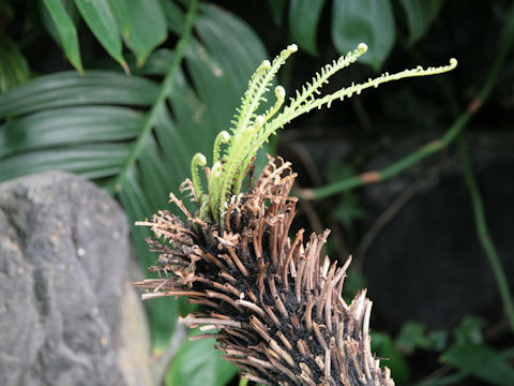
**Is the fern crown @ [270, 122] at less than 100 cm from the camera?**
Yes.

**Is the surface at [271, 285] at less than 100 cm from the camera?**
Yes.

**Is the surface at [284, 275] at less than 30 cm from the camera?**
No.

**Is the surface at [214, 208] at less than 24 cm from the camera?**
No.

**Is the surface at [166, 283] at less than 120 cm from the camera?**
Yes.

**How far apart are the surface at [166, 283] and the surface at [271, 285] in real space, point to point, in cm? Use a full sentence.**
The straight-line distance between the surface at [166, 283] and the surface at [271, 285] is 7.6 cm.

